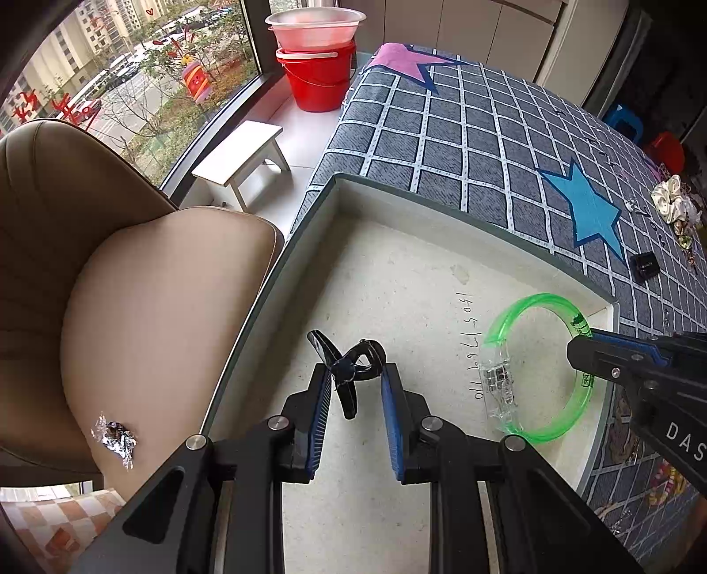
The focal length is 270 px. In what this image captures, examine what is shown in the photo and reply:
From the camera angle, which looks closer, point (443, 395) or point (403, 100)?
point (443, 395)

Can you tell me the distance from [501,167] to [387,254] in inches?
5.79

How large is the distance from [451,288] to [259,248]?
0.798ft

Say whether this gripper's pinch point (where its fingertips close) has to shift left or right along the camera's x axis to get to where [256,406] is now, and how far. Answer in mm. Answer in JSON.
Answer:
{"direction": "left", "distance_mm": 56}

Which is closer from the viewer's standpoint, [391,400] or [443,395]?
[391,400]

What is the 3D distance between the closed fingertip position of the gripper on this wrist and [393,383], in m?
0.03

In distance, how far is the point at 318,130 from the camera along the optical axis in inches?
39.70

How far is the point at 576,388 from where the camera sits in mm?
133

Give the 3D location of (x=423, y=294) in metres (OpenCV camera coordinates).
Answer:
(0.039, -0.005, 0.158)

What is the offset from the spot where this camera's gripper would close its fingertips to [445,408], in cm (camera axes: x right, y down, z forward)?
(4.9, 2.4, 0.7)

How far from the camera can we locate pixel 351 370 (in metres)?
0.12

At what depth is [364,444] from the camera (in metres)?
0.13

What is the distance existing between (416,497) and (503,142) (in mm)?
307

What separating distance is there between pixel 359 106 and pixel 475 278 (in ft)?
0.66

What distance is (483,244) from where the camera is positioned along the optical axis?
5.95 inches

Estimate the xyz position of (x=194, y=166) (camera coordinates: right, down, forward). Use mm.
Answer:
(-551, -461, 723)

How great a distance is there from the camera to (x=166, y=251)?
1.042ft

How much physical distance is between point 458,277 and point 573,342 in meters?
0.08

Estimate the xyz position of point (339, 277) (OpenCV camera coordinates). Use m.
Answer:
(-0.010, -0.015, 0.163)

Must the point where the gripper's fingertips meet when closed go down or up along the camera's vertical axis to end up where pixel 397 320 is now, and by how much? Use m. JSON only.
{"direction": "up", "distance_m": 0.024}

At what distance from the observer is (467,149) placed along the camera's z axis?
8.04 inches

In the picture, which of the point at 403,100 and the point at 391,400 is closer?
the point at 391,400

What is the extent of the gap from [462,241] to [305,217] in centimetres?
9.4

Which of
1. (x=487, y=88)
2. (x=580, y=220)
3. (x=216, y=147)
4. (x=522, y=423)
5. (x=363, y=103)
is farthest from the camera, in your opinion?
(x=216, y=147)

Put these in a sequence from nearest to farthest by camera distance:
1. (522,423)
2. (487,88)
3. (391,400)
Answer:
1. (391,400)
2. (522,423)
3. (487,88)

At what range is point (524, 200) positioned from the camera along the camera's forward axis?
0.616ft

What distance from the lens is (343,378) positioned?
123 mm
